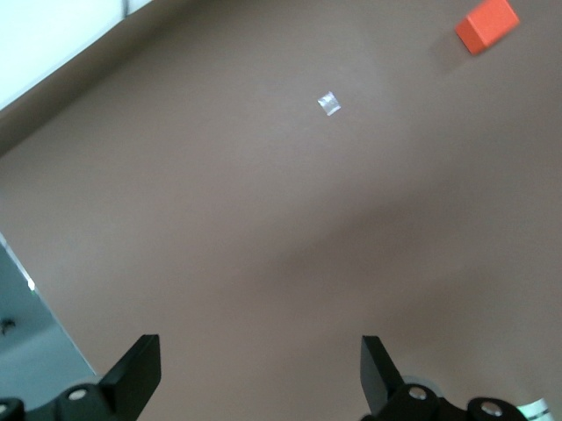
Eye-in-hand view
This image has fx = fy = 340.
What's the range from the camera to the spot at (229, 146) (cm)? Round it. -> 58 cm.
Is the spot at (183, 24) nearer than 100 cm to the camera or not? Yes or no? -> Yes.
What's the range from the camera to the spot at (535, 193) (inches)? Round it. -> 21 in.
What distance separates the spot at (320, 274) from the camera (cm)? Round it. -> 60 cm.
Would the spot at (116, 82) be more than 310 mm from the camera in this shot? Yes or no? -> Yes.
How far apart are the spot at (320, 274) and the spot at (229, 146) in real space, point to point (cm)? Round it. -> 27 cm.
